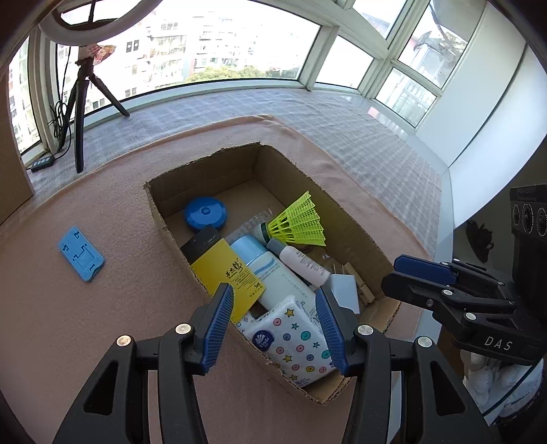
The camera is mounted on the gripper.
Answer this for the image: the point at column 248, row 125 closer to the camera than the point at column 177, row 177? True or false? False
Compute the norm of the vector from the point at column 151, row 310 to the point at column 177, row 177. Give it in centimeters. Number only. 14.1
Compute the norm of the vector from the point at column 130, row 143 to the point at column 258, row 254. Give it in centimeters. Number only. 31.3
Depth estimate for the point at column 368, row 238, please. Give it in centimeters. Number only. 22.2
